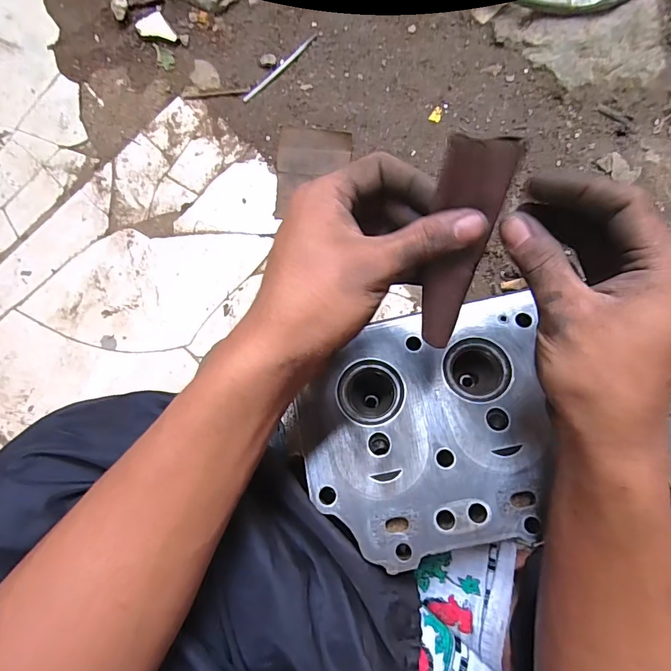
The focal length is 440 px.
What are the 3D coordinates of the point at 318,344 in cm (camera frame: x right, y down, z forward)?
(-0.8, 0.4, 20.7)

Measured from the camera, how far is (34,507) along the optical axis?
0.235 metres

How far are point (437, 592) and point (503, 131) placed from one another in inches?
17.81

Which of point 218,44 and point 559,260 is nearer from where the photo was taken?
point 559,260

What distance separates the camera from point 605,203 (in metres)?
0.214

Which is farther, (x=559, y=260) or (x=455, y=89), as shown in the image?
(x=455, y=89)

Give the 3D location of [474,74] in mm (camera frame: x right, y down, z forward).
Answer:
(148, -278, 464)

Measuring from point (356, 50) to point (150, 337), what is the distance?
0.376 metres

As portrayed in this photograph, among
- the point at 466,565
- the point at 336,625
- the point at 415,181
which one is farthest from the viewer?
the point at 466,565

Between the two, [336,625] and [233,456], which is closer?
[233,456]

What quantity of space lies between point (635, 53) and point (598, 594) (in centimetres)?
51.5

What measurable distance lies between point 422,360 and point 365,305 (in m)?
0.143

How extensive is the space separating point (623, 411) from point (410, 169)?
0.156 m

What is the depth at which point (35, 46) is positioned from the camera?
45.5 cm

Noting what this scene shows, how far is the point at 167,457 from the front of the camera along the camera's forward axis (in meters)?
0.204

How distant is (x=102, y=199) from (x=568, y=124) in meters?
0.495

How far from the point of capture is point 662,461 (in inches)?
8.18

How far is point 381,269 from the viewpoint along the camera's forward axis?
8.14 inches

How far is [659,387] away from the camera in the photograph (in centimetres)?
19.9

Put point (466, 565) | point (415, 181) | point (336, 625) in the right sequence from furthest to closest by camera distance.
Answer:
point (466, 565) > point (336, 625) > point (415, 181)

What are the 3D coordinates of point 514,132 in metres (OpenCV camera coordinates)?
(0.191, -0.216, 0.464)

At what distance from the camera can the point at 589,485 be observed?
0.722 ft

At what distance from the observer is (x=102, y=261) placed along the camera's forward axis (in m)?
0.453
